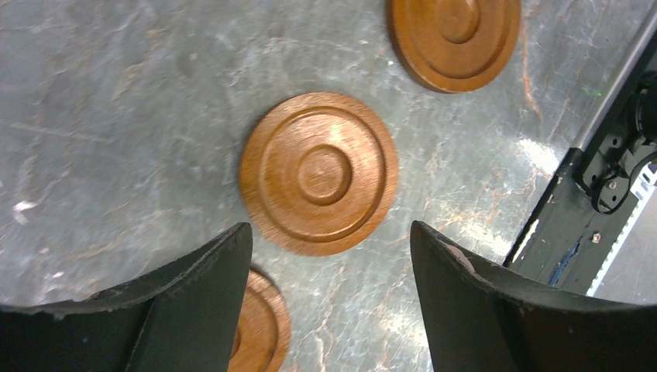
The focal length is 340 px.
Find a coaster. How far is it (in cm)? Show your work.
Position in the image: (318, 170)
Edge pixels: (319, 92), (319, 255)
Size in the image = 255 − 92 = 163 px
Physical size ≈ 10.7 cm
Depth = focal length × physical size / size in the image = 340 × 10.7 / 163 = 22.3 cm
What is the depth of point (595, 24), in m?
0.293
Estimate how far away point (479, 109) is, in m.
0.267
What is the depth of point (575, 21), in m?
0.285
